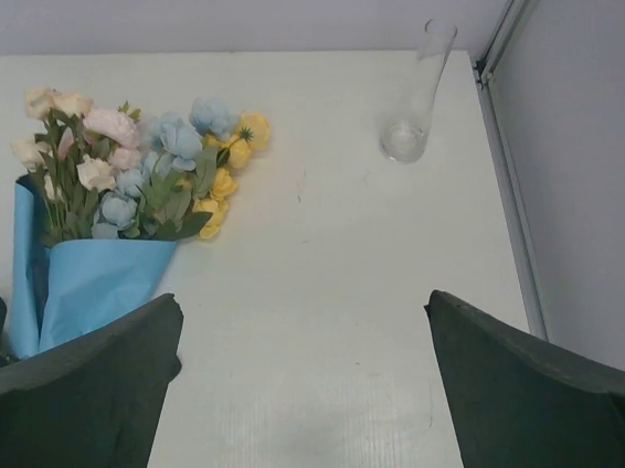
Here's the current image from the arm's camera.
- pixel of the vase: (416, 99)
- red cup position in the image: Can't see any red cup.
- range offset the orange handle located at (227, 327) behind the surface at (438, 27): No orange handle in this image.
